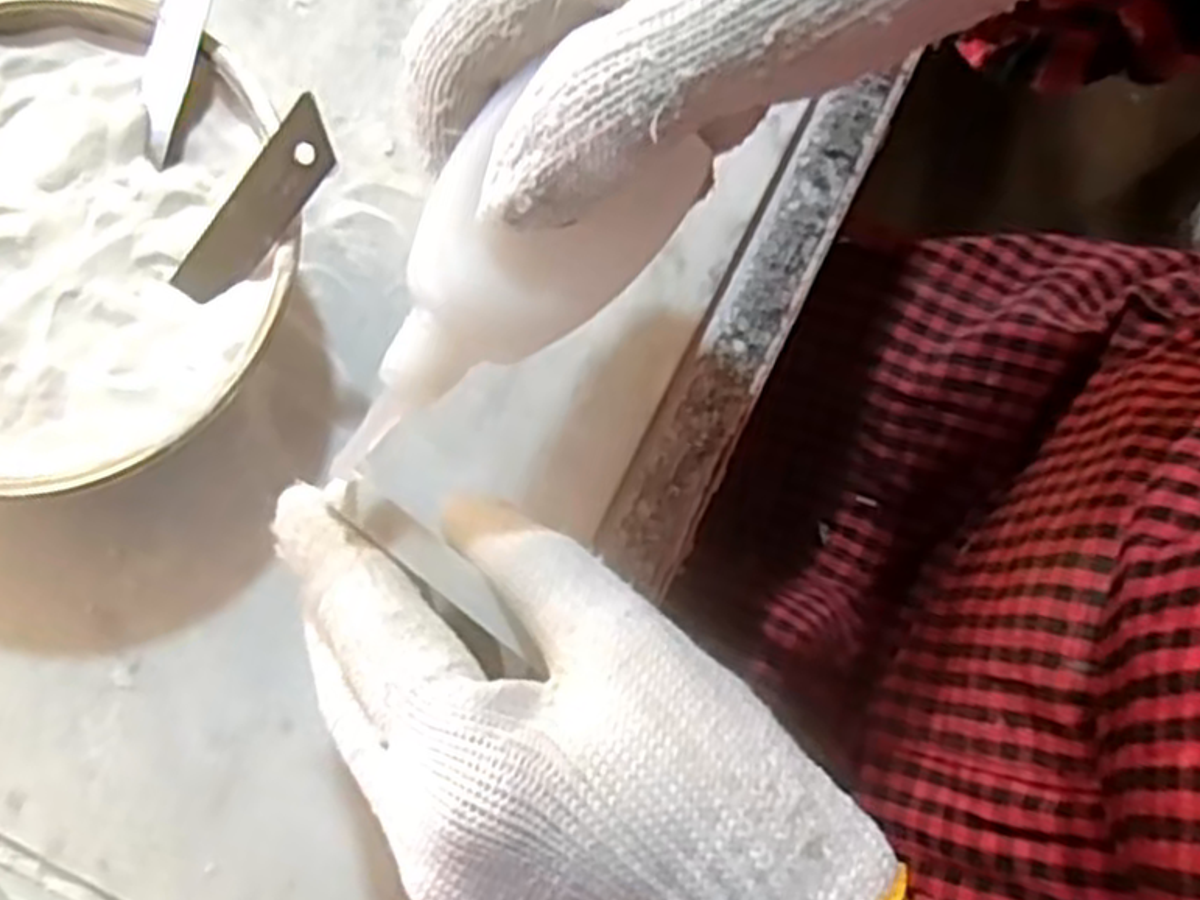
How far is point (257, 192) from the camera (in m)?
0.30
